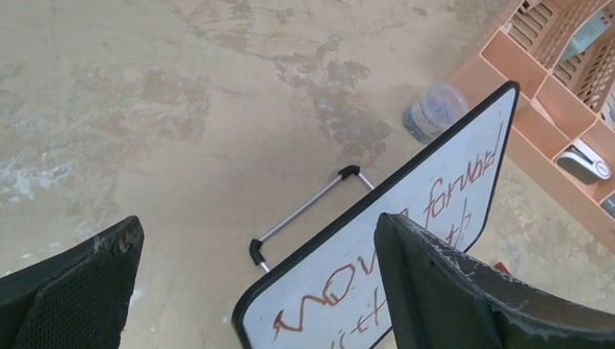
Pixel (546, 140) is how far from the camera? A rough figure will do.

Roughly 58 cm.

Based on this photo, what's the distance between pixel (122, 210) and pixel (585, 130)? A rough figure will do.

Approximately 54 cm.

Farther one, pixel (122, 210) or pixel (128, 28)?

It's pixel (128, 28).

Which object has the greater depth, pixel (88, 42) or pixel (302, 72)?

That's pixel (302, 72).

Estimate how far from the lens pixel (585, 130) is. A rough figure will do.

Roughly 56 cm.

Please report the distance between the lens and pixel (539, 188). A rough figure will do.

It's roughly 60 cm from the lens.

Estimate the true distance between pixel (302, 72) and pixel (128, 28). A rough figure will do.

The distance is about 21 cm.

